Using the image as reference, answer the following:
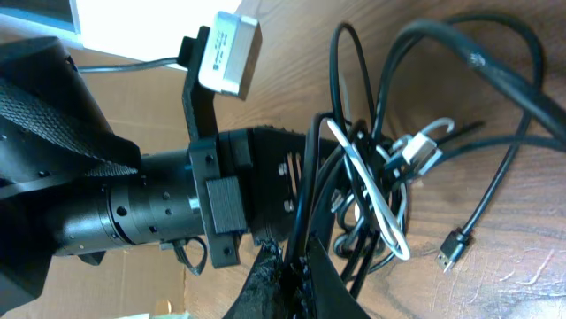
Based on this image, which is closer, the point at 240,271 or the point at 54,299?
the point at 240,271

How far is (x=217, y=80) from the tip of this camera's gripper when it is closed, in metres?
0.099

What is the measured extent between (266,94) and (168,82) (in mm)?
616

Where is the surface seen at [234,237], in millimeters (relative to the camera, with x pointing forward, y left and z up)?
(145, 23, -40)

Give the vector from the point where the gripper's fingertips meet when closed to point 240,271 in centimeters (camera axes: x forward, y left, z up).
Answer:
(46.1, 7.6, -18.5)

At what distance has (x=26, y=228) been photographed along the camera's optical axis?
0.511 feet

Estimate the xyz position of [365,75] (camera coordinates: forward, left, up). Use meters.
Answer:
(0.306, -0.091, 0.088)

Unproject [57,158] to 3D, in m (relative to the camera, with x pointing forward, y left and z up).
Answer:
(0.132, 0.104, 0.000)

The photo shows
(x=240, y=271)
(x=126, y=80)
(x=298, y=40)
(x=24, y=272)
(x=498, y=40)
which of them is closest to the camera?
(x=24, y=272)

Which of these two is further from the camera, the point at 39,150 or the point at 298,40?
the point at 298,40

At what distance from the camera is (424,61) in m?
0.252

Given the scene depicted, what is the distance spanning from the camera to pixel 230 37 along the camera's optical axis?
14.7 cm

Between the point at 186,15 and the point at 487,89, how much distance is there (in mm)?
752

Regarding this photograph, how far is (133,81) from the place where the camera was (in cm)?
93.6

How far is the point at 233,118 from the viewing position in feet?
2.191

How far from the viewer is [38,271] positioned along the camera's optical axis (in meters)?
0.159

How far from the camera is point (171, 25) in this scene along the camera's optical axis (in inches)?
31.08

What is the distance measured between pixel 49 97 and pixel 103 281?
888mm

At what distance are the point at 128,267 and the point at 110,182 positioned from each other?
83.9 cm

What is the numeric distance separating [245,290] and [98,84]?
1019 mm

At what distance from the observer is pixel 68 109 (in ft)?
0.437

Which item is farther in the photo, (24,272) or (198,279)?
(198,279)

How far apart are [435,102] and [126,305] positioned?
3.167 ft

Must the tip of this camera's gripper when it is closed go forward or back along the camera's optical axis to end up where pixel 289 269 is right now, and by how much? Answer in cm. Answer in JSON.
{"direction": "back", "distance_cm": 1.8}

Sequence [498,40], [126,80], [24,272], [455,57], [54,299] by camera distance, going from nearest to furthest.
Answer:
[24,272], [498,40], [455,57], [54,299], [126,80]

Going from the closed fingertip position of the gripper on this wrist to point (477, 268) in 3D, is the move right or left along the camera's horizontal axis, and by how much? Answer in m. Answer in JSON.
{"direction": "right", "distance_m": 0.140}

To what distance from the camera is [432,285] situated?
0.752 ft
